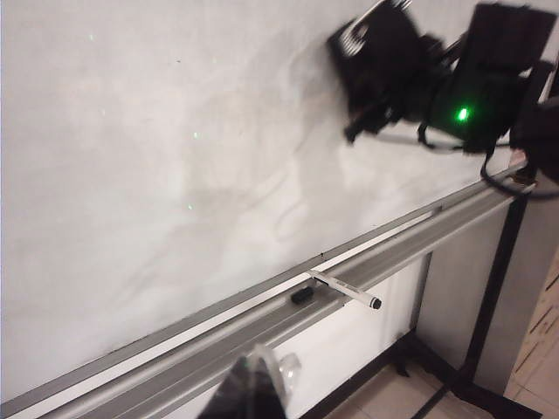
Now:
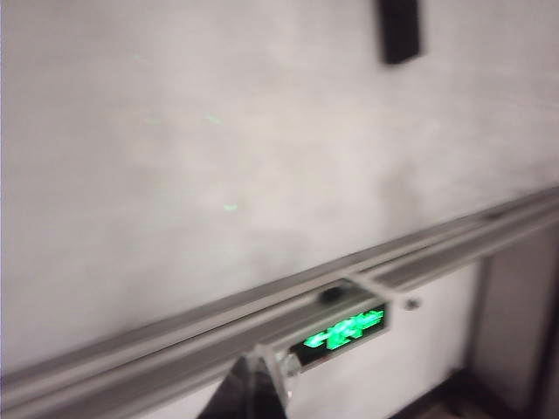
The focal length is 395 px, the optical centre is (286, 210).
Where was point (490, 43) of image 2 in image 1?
hidden
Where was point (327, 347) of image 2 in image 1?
hidden
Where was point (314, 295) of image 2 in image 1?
[287, 296]
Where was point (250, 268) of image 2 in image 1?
[226, 280]
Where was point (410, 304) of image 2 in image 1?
[372, 302]
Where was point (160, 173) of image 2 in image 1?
[141, 205]
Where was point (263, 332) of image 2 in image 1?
[241, 339]
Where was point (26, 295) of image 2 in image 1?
[15, 334]
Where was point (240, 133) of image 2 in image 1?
[216, 160]
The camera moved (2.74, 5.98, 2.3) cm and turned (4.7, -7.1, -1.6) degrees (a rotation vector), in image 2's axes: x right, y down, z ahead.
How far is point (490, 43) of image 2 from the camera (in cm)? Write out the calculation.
In image 1: hidden, so can't triangulate
Depth ≈ 61.1 cm
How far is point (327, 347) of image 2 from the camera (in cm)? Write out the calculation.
In image 1: hidden, so can't triangulate
Depth ≈ 108.1 cm
